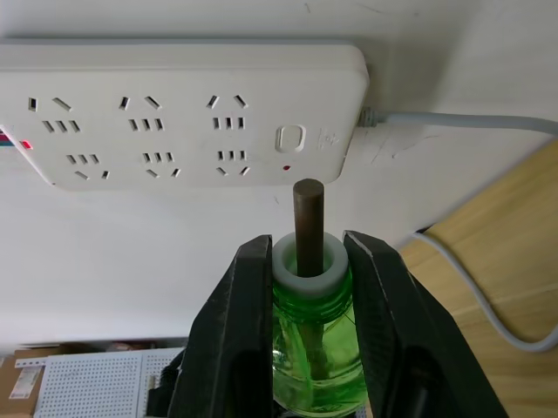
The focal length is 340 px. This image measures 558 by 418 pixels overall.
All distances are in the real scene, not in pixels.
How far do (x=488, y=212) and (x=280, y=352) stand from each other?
0.312 metres

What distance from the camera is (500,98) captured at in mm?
211

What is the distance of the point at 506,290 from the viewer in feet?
1.003

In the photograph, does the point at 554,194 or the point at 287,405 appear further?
the point at 554,194

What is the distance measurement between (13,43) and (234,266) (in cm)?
15.6

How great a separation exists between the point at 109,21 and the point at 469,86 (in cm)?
19.7

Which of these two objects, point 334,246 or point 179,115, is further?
point 179,115

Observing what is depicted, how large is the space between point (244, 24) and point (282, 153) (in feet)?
0.230

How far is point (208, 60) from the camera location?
148 mm

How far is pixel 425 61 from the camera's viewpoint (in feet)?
0.591

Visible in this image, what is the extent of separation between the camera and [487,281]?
326 millimetres

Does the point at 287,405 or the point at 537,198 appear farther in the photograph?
the point at 537,198

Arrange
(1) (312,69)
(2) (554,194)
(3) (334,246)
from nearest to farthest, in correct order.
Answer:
(3) (334,246) < (1) (312,69) < (2) (554,194)

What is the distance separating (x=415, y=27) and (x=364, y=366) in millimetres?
157

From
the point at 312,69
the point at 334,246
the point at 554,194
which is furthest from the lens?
the point at 554,194

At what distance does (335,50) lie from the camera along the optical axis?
156mm

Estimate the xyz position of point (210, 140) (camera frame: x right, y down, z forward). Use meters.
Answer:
(-0.037, -0.039, 0.182)

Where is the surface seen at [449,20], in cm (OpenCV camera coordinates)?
(8.1, -9.3, 15.9)

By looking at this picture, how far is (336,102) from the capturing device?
166 millimetres

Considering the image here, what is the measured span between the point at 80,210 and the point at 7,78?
18.8cm

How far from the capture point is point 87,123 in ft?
0.543

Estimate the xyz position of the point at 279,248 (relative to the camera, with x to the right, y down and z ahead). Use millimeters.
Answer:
(0, 10, 92)

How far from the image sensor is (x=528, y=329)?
0.927 feet
